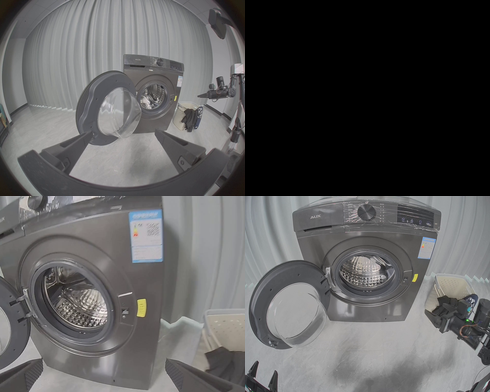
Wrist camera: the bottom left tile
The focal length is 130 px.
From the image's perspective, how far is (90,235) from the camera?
28.6 centimetres

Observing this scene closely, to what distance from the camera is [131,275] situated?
1.036 ft

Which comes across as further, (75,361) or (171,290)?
(171,290)

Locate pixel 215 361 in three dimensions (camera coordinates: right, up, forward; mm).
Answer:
(291, -202, 350)

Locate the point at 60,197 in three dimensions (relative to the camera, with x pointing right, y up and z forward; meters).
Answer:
(-0.136, 0.229, 0.248)

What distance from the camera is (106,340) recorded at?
1.400 feet

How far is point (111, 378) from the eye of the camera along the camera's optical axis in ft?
1.786

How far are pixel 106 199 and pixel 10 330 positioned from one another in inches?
21.05

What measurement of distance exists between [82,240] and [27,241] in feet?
0.610

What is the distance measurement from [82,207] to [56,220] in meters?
0.079

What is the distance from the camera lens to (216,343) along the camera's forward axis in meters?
0.377

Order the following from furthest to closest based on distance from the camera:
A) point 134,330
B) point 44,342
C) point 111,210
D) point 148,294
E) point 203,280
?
point 203,280, point 44,342, point 134,330, point 148,294, point 111,210

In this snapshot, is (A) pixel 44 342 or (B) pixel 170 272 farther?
(B) pixel 170 272

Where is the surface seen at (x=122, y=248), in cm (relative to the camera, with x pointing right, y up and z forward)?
(0.2, 10.0, 29.1)

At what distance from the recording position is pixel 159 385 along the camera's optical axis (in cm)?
58.2

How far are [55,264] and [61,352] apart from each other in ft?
1.297

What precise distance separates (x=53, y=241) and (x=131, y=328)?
32.8 centimetres

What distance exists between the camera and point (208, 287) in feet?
2.682

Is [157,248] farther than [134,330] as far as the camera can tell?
No

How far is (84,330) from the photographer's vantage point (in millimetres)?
513

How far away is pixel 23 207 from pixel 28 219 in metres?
0.046

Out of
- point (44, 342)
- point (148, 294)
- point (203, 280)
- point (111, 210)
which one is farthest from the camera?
point (203, 280)

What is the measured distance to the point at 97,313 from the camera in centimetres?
62.0
